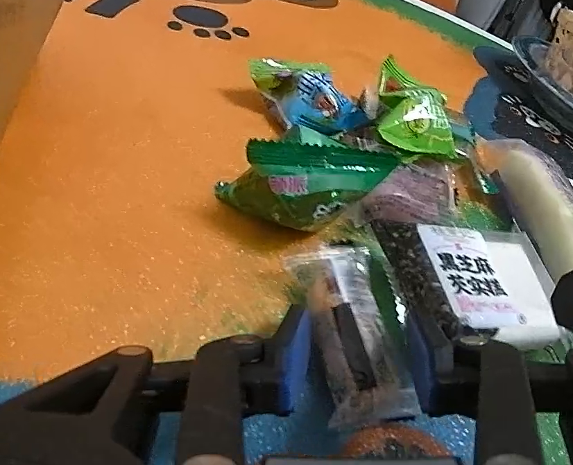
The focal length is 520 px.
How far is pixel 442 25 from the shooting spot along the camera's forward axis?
17.64 inches

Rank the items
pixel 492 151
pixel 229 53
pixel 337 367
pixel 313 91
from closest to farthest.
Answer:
pixel 337 367
pixel 313 91
pixel 492 151
pixel 229 53

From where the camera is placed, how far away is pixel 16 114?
0.20 m

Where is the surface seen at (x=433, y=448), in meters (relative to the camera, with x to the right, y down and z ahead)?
(0.046, 0.072, 0.154)

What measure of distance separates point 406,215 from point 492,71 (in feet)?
0.91

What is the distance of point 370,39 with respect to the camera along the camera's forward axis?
1.209 feet

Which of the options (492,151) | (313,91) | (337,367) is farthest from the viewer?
(492,151)

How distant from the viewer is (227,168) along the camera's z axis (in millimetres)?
222

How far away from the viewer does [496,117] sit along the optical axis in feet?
1.12

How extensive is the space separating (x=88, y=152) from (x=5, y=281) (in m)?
0.07

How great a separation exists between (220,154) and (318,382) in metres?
0.11

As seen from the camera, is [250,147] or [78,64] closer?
[250,147]

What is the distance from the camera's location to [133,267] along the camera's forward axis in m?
0.17

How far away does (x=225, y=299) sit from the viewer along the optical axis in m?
0.18

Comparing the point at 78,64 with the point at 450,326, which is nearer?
the point at 450,326

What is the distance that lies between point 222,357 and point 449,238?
116 mm

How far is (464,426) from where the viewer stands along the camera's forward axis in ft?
0.53

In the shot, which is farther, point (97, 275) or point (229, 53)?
point (229, 53)

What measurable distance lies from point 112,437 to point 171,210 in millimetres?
134

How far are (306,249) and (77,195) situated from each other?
0.301ft

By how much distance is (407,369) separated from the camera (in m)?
0.14

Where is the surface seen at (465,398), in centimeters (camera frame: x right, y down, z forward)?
(3.6, 3.5, 9.8)

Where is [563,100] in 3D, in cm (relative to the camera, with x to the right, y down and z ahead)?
(21.4, -10.2, 35.1)
